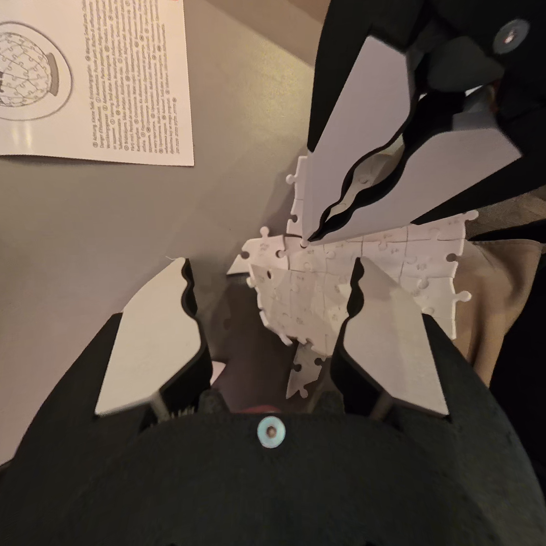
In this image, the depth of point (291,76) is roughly 16.6 centimeters.
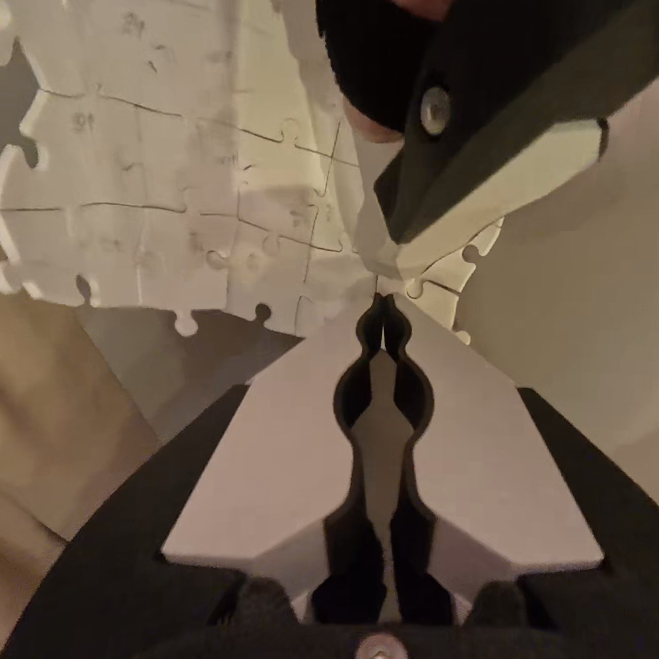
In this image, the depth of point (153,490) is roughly 7.6 centimeters.
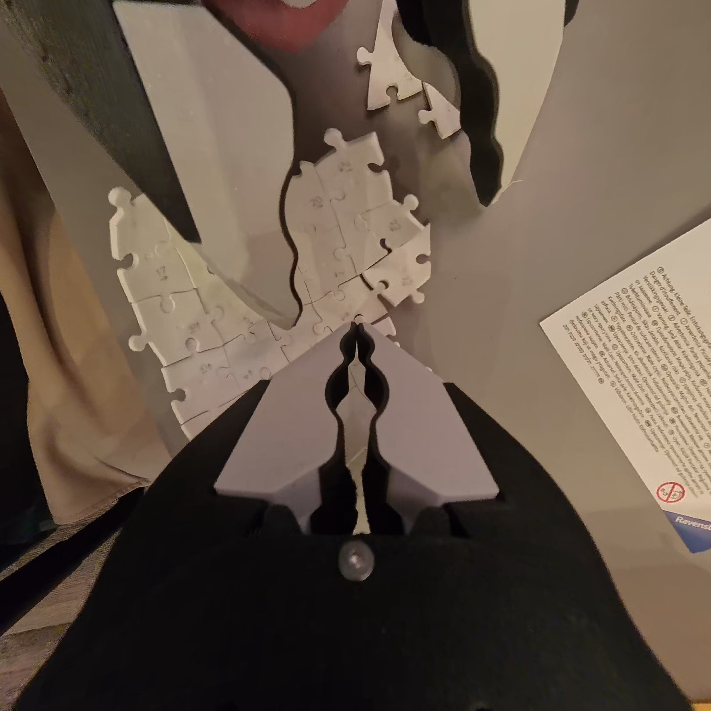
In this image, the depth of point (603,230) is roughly 13.7 centimeters.
